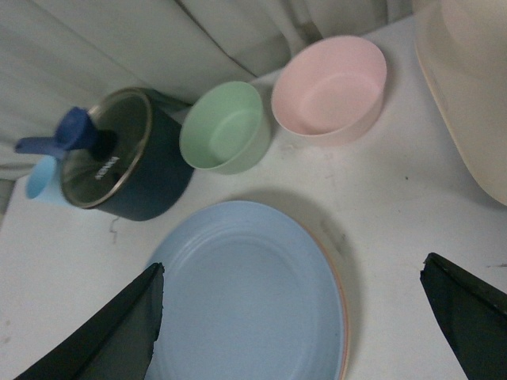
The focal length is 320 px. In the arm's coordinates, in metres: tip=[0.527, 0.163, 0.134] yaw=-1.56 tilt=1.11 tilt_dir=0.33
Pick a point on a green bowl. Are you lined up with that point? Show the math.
Green bowl: at (226, 131)
Spot straight below the gripper: (391, 324)
Offset right in the image ≈ -0.157 m
Offset up in the image ≈ 0.241 m
Image right, in the arm's axes = (cos(yaw), sin(yaw)) = (cos(-1.56), sin(-1.56)) = (0.011, -1.000)
Image up, in the arm's axes = (-sin(yaw), cos(yaw)) = (1.000, 0.011)
Move = offset right × image right + offset up × image up = -0.157 × (0.011, -1.000) + 0.241 × (1.000, 0.011) = (0.239, 0.160) m
Target = tip + move = (0.527, 0.163) + (0.239, 0.160) = (0.766, 0.323) m
Distance to move = √(0.239² + 0.160²) = 0.288 m
Lined up (within 0.02 m)? 0.288 ≥ 0.02, so no
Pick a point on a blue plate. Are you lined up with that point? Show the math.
Blue plate: at (254, 310)
Spot straight below the gripper: (391, 324)
Offset right in the image ≈ -0.125 m
Offset up in the image ≈ 0.017 m
Image right, in the arm's axes = (cos(yaw), sin(yaw)) = (cos(-1.56), sin(-1.56)) = (0.011, -1.000)
Image up, in the arm's axes = (-sin(yaw), cos(yaw)) = (1.000, 0.011)
Move = offset right × image right + offset up × image up = -0.125 × (0.011, -1.000) + 0.017 × (1.000, 0.011) = (0.016, 0.125) m
Target = tip + move = (0.527, 0.163) + (0.016, 0.125) = (0.543, 0.288) m
Distance to move = √(0.016² + 0.125²) = 0.126 m
Lined up (within 0.02 m)? 0.126 ≥ 0.02, so no
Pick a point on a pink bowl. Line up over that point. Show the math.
Pink bowl: at (328, 91)
Spot straight below the gripper: (391, 324)
Offset right in the image ≈ -0.019 m
Offset up in the image ≈ 0.244 m
Image right, in the arm's axes = (cos(yaw), sin(yaw)) = (cos(-1.56), sin(-1.56)) = (0.011, -1.000)
Image up, in the arm's axes = (-sin(yaw), cos(yaw)) = (1.000, 0.011)
Move = offset right × image right + offset up × image up = -0.019 × (0.011, -1.000) + 0.244 × (1.000, 0.011) = (0.244, 0.022) m
Target = tip + move = (0.527, 0.163) + (0.244, 0.022) = (0.771, 0.185) m
Distance to move = √(0.244² + 0.022²) = 0.245 m
Lined up to begin with (within 0.02 m)? 0.245 ≥ 0.02, so no
